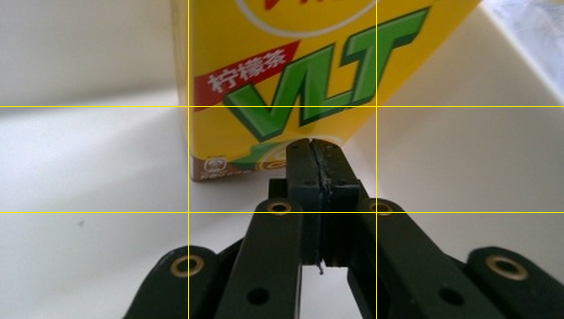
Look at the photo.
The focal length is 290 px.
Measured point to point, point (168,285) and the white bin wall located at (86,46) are 10cm apart.
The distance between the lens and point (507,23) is 20cm.
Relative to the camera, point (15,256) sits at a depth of 9cm.
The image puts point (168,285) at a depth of 5cm.
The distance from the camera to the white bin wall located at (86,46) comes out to 11cm.
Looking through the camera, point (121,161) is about 12cm away.
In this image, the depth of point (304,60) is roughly 7cm.
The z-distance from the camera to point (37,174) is 11cm.
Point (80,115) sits 12cm from the camera.
